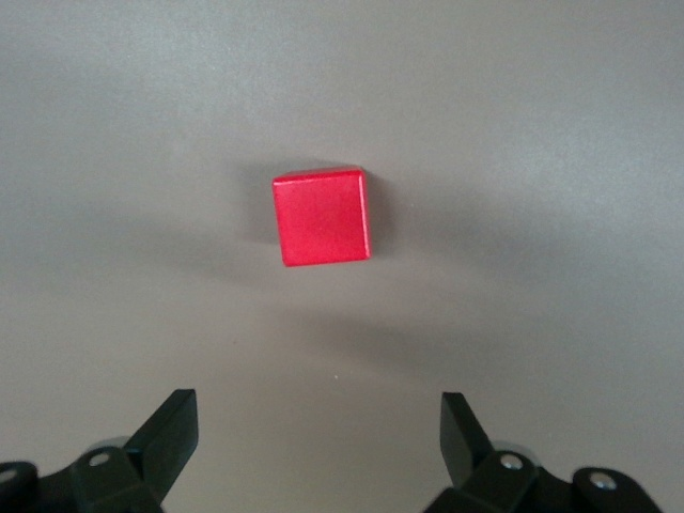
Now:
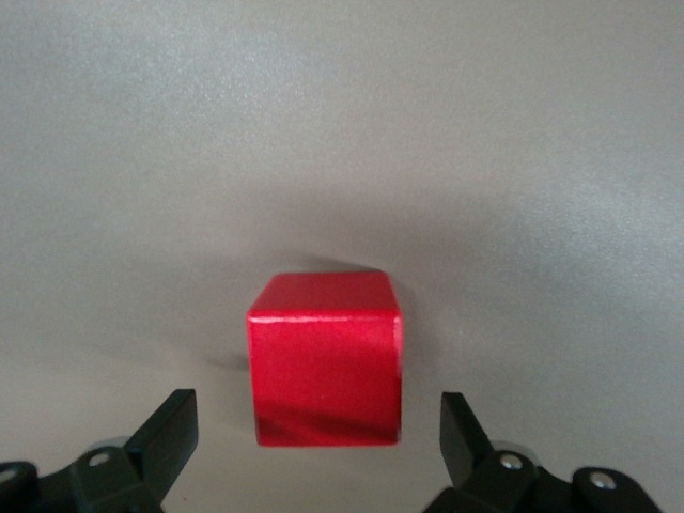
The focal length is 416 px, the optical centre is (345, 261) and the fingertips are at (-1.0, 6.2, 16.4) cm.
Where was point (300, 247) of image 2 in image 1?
[301, 150]
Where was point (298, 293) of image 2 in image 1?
[302, 172]
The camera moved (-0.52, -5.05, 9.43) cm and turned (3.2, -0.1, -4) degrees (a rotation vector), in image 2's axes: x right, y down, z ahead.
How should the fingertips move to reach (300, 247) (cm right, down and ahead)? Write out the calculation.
Match in image 1: (301, 150)
Lens distortion: small
Without the rotation = (301, 150) rotated by (-3.2, 0.1, 4) degrees = (309, 172)
Disparity in y = 172 − 247 = -75 px
Pixels from centre = 172 − 261 = -89 px
Depth = (focal length × move down − pixels from centre × move ahead) / disparity = (416 × (-5.05) − (-89) × 9.43) / (-75) = (-2100.8 − (-839.27)) / (-75) = -1261.53 / (-75) = 16.8 cm
Right of the camera = (x − centre x) × depth / focal length = (300 − 345) × 16.8 / 416 = -1.8 cm
Down from the camera = (y − centre y) × depth / focal length = (247 − 261) × 16.8 / 416 = -0.6 cm
From the fingertips = (right, down, depth) − fingertips = (-1.8, -0.6, 16.8) − (-1.0, 6.2, 16.4) = (-0.8, -6.8, 0.4) cm
Between the fingers? no
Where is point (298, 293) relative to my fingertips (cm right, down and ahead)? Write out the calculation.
Match in image 1: (302, 172)
Lens distortion: small
Without the rotation = (302, 172) rotated by (-3.2, 0.1, 4) degrees = (309, 193)
Disparity in y = 193 − 293 = -100 px
Pixels from centre = 193 − 261 = -68 px
Depth = (focal length × move down − pixels from centre × move ahead) / disparity = (416 × (-5.05) − (-68) × 9.43) / (-100) = (-2100.8 − (-641.24)) / (-100) = -1459.56 / (-100) = 14.6 cm
Right of the camera = (x − centre x) × depth / focal length = (298 − 345) × 14.6 / 416 = -1.6 cm
Down from the camera = (y − centre y) × depth / focal length = (293 − 261) × 14.6 / 416 = 1.1 cm
From the fingertips = (right, down, depth) − fingertips = (-1.6, 1.1, 14.6) − (-1.0, 6.2, 16.4) = (-0.6, -5.1, -1.8) cm
Between the fingers? no
